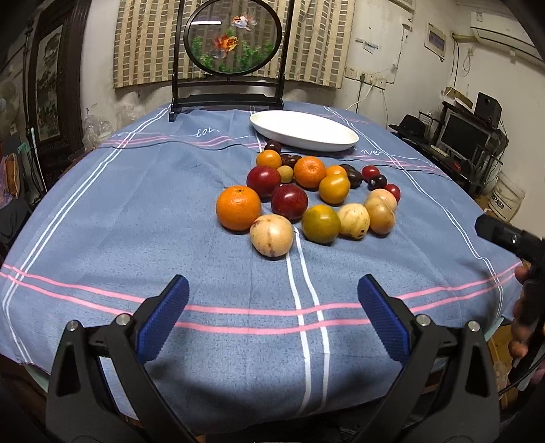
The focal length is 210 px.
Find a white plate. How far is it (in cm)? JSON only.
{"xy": [299, 130], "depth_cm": 49.7}
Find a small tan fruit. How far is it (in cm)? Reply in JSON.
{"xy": [354, 216], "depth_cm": 20.4}
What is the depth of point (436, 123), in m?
1.19
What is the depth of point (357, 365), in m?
0.10
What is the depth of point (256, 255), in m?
0.19
